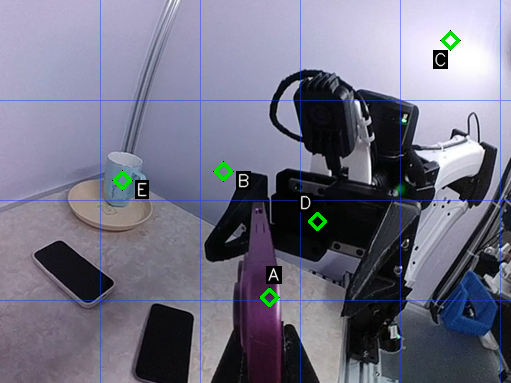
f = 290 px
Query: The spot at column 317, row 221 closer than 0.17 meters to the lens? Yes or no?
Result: no
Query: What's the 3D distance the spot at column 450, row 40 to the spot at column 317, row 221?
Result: about 0.648 meters
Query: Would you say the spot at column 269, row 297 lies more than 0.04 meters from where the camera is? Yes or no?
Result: yes
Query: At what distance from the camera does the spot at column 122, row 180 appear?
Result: about 0.593 meters
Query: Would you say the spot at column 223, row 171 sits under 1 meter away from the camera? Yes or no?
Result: yes
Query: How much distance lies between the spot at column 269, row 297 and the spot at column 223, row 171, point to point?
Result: about 0.735 meters
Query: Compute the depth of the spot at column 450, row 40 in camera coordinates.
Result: about 0.525 meters
